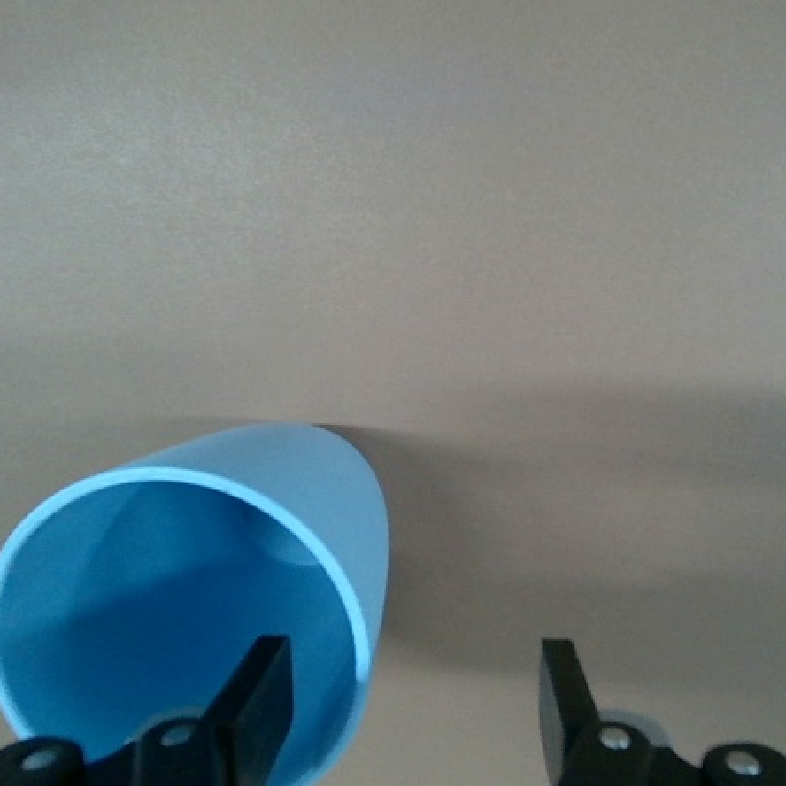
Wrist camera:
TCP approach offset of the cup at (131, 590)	0.024 metres
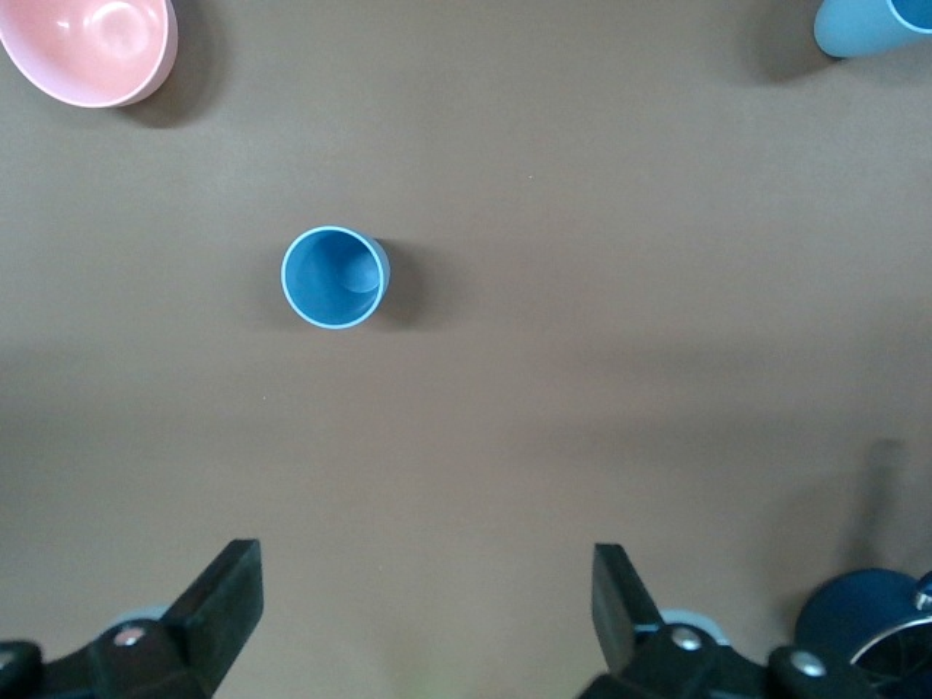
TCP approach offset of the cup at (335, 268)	0.383 metres
